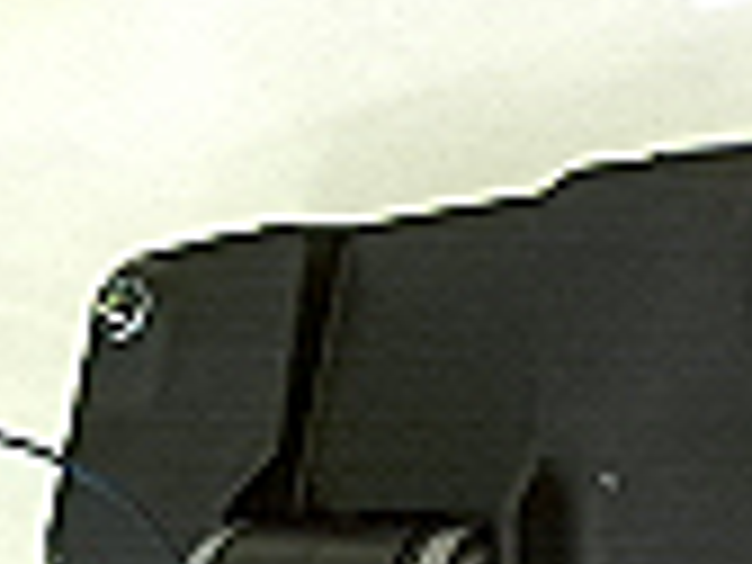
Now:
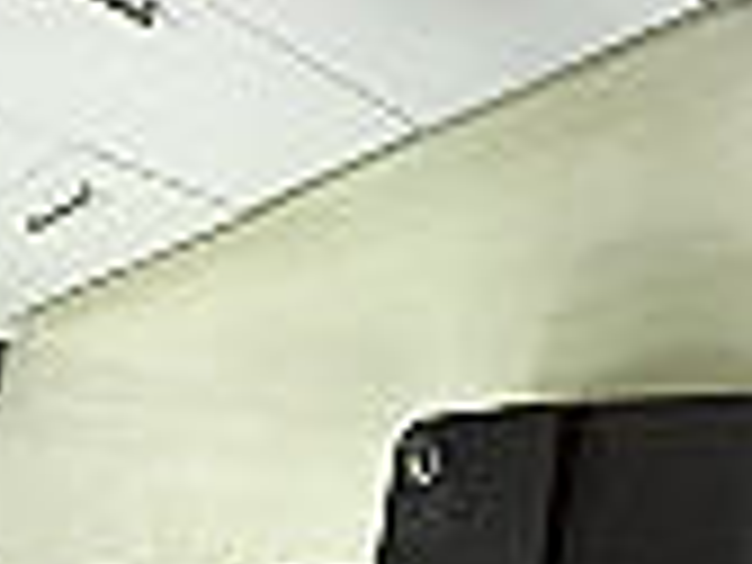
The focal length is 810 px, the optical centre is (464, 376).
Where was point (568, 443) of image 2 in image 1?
[324, 267]
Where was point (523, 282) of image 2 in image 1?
[276, 129]
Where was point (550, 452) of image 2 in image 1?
[297, 280]
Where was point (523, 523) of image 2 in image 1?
[258, 368]
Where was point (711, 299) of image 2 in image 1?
[495, 135]
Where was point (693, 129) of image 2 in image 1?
out of view
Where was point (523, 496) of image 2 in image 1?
[259, 335]
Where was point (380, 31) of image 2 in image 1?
out of view
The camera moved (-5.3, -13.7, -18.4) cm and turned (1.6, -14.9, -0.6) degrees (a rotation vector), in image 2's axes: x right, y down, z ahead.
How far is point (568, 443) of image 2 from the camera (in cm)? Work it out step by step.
In image 1: (324, 267)
Lens distortion: small
With the camera's turn undone = (324, 267) rotated by (-1.6, 14.9, 0.6) degrees = (537, 291)
Shift in y = 291 - 443 = -152 px
Pixels from centre = 291 - 376 = -85 px
Depth = (focal length · move down - pixels from centre · move ahead) / shift = (810 · (-13.7) - (-85) · (-18.4)) / (-152) = (-11097 - 1564) / (-152) = -12661 / (-152) = 83.3 cm
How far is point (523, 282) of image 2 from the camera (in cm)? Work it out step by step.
In image 1: (276, 129)
Lens distortion: small
With the camera's turn undone = (276, 129) rotated by (-1.6, 14.9, 0.6) degrees = (493, 159)
Shift in y = 159 - 282 = -123 px
Pixels from centre = 159 - 376 = -217 px
Depth = (focal length · move down - pixels from centre · move ahead) / shift = (810 · (-13.7) - (-217) · (-18.4)) / (-123) = (-11097 - 3992.8) / (-123) = -15089.8 / (-123) = 122.7 cm
